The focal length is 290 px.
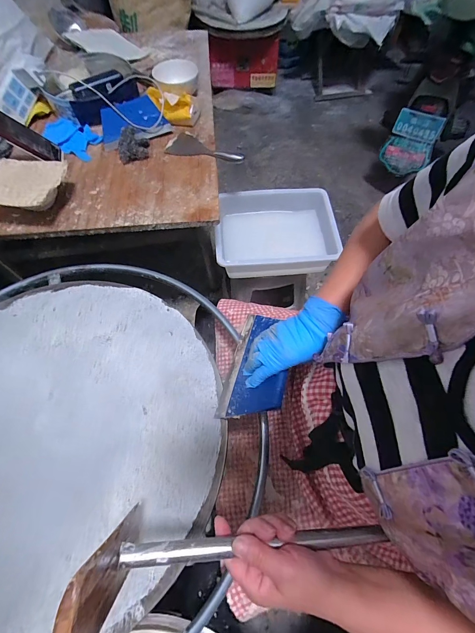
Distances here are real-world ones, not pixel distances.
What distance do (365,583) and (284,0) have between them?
230.2 cm

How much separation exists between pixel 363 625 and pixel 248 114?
7.091 ft

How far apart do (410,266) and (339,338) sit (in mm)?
100

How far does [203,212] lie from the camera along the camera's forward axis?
707 mm

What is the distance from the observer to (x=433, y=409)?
0.725ft

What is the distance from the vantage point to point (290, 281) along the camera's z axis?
938mm

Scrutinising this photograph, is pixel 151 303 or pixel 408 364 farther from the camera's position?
pixel 151 303

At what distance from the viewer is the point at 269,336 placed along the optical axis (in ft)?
1.416

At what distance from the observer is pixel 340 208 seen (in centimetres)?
143.2

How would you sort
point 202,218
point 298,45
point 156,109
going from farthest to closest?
point 298,45 > point 156,109 > point 202,218

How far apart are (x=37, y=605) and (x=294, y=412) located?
1.466ft

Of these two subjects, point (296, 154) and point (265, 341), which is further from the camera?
point (296, 154)

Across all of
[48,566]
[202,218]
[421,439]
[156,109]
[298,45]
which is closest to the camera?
[421,439]

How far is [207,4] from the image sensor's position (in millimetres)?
1650

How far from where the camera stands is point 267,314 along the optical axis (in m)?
0.642

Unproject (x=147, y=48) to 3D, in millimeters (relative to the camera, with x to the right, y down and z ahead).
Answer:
(-339, -1023, 1131)

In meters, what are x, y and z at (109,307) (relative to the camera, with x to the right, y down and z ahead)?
(-0.252, -0.017, 0.583)

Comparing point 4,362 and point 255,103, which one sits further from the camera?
point 255,103

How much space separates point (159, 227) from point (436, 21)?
1.162 meters

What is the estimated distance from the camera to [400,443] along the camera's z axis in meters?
0.243

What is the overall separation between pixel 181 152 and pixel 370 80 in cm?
167.6

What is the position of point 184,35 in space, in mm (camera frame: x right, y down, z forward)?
(-197, -1068, 1119)

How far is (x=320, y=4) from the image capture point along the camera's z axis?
1.340 meters
